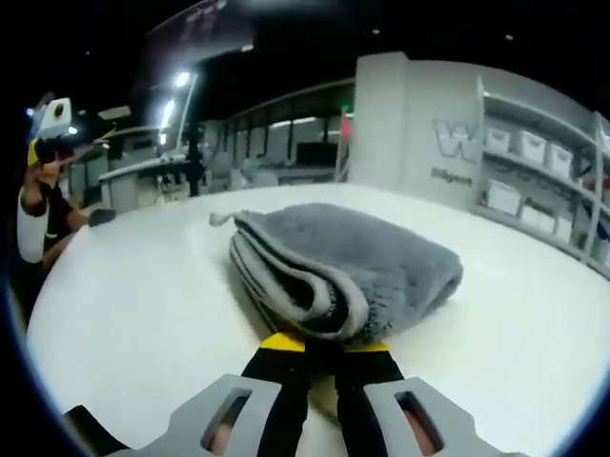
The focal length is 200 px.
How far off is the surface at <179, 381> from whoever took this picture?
81 millimeters
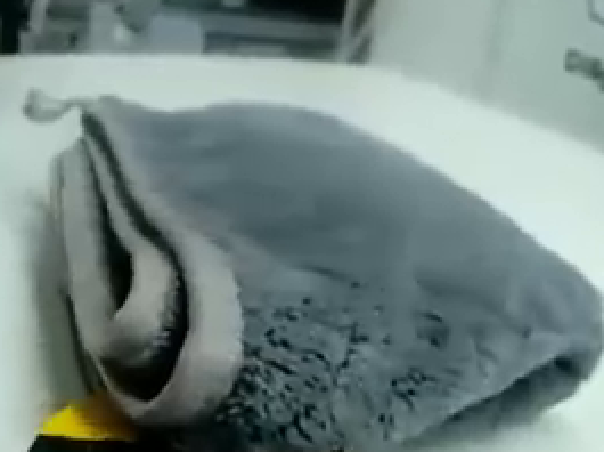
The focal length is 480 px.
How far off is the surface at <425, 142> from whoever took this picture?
517 millimeters
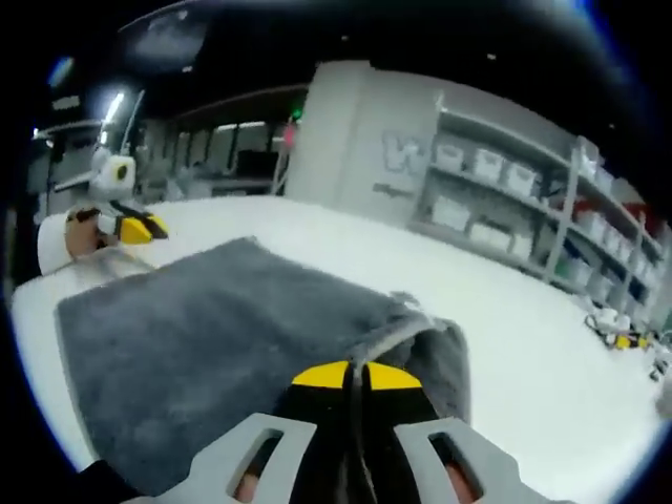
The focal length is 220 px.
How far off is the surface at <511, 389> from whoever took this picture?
169 millimeters
